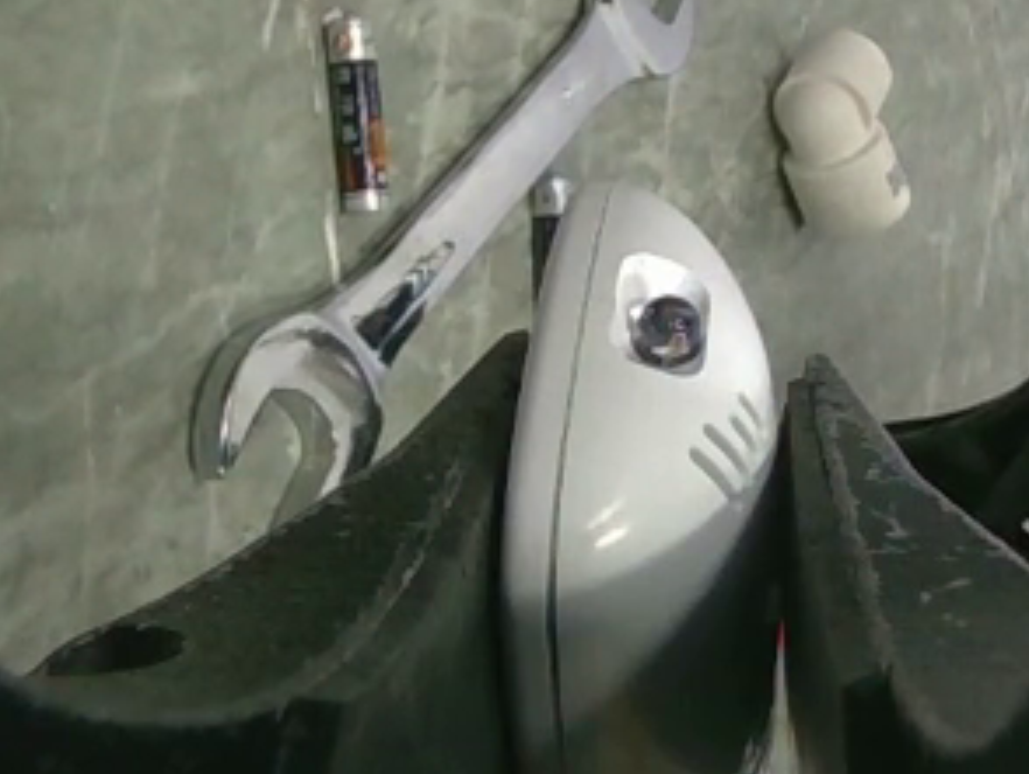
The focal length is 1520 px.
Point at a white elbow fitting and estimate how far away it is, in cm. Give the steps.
Pixel: (831, 99)
Edge pixels: (824, 34), (853, 232)
Apparent size = √((853 − 824)² + (232 − 34)²) = 200 px
Real size ≈ 6.8 cm
Depth = focal length × real size / apparent size = 1520 × 6.8 / 200 = 51.7 cm
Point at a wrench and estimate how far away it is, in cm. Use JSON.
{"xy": [313, 362], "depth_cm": 31.1}
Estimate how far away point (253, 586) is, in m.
0.09
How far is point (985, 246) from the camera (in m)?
0.70
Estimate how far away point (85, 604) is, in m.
0.26
